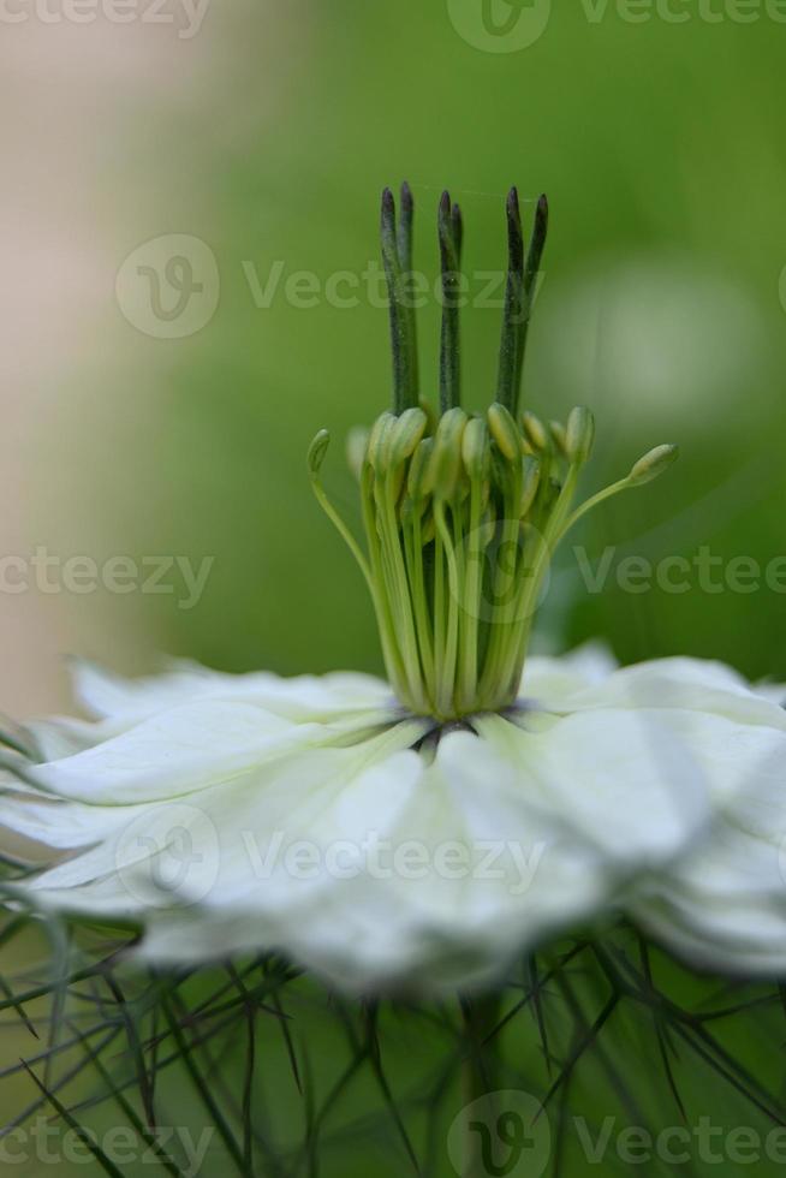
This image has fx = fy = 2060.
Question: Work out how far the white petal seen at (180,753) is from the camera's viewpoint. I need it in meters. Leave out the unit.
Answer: 0.086

